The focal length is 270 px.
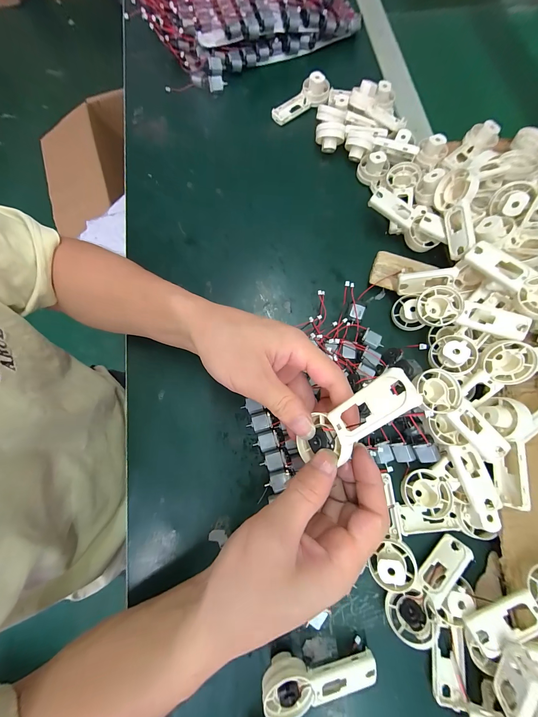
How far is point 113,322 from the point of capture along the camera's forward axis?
271 mm

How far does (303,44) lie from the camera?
429 millimetres

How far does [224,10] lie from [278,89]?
11.9 cm

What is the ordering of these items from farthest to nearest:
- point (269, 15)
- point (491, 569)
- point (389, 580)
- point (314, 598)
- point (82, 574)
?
1. point (269, 15)
2. point (82, 574)
3. point (491, 569)
4. point (389, 580)
5. point (314, 598)

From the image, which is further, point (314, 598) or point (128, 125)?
point (128, 125)

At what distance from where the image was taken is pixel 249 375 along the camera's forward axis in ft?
0.604

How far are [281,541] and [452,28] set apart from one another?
86.8 centimetres

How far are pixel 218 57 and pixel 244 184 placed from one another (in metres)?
0.207

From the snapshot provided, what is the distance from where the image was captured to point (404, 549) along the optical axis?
0.242m

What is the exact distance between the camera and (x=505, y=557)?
0.239 metres

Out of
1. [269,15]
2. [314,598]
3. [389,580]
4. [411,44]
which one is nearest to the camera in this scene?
[314,598]

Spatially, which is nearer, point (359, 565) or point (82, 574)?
point (359, 565)

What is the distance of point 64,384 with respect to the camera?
0.969 ft

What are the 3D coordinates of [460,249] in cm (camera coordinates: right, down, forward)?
(20.1, -11.4, 28.4)

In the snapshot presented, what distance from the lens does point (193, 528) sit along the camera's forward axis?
0.268 metres

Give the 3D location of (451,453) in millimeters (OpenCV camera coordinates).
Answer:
(165, 86, 245)

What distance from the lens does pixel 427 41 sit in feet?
1.723

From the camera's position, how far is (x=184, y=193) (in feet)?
1.208

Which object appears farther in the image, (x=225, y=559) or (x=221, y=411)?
(x=221, y=411)

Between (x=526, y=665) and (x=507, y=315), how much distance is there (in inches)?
10.34

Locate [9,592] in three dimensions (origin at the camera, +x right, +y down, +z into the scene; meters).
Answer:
(-0.198, 0.179, 0.207)

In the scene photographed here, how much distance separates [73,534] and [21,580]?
0.083 metres

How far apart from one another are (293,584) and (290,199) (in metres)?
0.394
